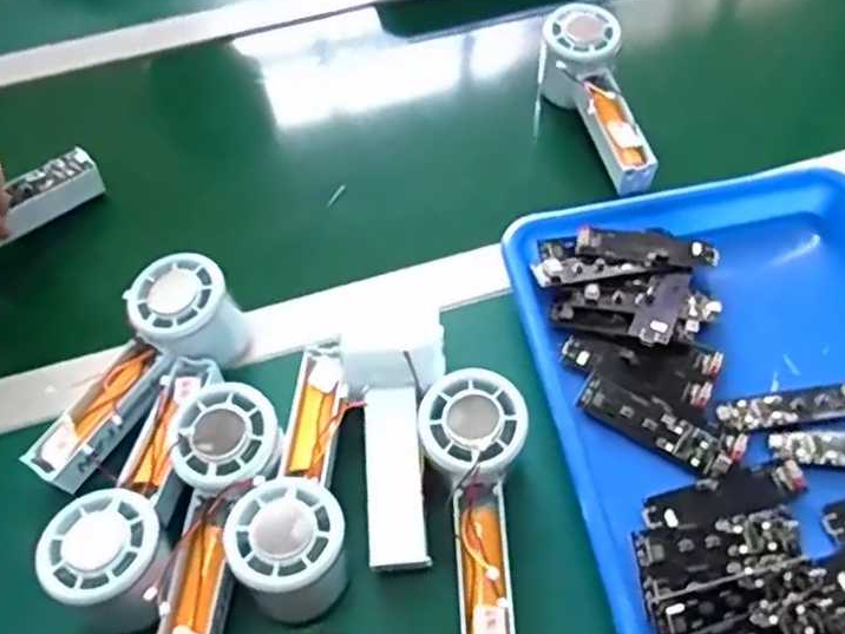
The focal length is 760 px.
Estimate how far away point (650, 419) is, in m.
0.447
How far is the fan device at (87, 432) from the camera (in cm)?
45.7
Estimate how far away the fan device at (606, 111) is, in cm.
58.5
